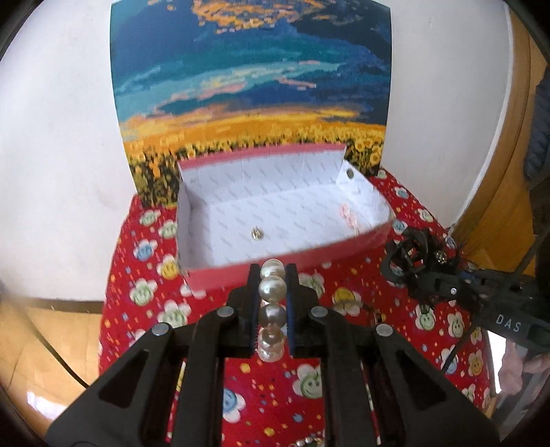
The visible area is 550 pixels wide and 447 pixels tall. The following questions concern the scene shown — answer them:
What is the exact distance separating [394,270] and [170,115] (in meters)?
0.344

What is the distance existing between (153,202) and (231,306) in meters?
0.334

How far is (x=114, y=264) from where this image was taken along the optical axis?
24.7 centimetres

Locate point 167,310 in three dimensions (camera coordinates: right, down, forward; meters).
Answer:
(-0.120, 0.105, 0.207)

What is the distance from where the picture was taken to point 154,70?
0.708 ft

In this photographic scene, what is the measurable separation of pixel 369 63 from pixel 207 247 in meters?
0.414

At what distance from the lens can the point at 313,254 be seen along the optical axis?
22.9 cm

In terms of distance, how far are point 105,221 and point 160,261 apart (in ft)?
0.925

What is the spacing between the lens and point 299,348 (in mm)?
63

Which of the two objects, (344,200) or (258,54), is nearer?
(258,54)

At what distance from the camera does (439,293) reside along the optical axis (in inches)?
4.70

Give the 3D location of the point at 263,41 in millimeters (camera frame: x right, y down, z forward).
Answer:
(-13, -264, 230)

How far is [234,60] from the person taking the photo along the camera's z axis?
0.241 meters

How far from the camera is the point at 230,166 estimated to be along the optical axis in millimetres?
309

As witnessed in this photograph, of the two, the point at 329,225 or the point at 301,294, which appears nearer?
the point at 301,294

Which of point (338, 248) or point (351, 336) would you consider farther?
point (338, 248)

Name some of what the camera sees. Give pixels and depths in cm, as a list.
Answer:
- table (275, 395): 14.7 cm
- painting (251, 79): 26.5 cm

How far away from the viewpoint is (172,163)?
31.3 centimetres
